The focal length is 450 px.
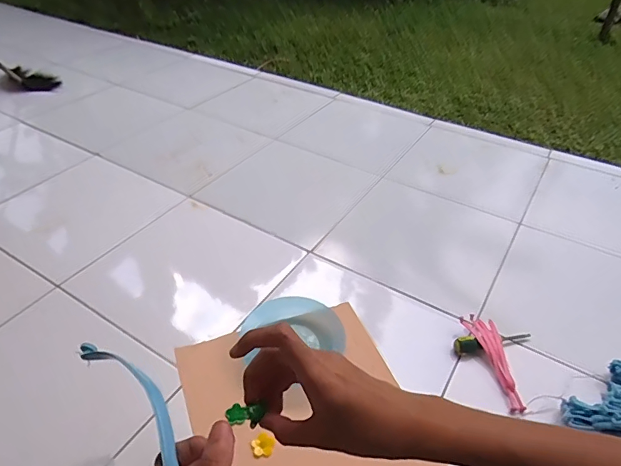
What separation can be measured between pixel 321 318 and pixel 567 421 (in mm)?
469

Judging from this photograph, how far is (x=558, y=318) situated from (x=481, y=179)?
511 millimetres

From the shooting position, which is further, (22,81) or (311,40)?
(311,40)

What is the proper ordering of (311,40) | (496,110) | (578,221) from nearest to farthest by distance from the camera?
(578,221)
(496,110)
(311,40)

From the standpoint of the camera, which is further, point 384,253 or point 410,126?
point 384,253

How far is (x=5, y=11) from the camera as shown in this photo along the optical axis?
2.114 metres

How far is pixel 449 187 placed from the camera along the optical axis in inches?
64.21

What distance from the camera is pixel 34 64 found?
1855 mm

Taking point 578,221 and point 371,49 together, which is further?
point 371,49

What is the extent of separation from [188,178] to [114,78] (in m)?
0.878

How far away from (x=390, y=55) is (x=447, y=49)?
1.191 feet

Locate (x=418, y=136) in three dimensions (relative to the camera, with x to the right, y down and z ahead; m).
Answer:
(0.379, -0.340, 1.560)

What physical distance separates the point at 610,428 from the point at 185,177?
1.074 metres

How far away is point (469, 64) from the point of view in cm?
244.5

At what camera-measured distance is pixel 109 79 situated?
5.928ft

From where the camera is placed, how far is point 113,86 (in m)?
1.751

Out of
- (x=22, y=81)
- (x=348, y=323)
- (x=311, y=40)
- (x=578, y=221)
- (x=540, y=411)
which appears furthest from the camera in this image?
(x=311, y=40)

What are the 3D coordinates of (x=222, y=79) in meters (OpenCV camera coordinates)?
(-0.350, -0.615, 1.780)

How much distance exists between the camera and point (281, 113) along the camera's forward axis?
5.719 ft

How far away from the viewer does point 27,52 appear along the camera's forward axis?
1900 millimetres

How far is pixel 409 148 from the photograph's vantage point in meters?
1.614

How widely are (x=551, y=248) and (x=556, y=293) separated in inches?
6.26

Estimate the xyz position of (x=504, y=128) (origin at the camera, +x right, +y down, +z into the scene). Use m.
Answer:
(0.862, -0.463, 1.974)
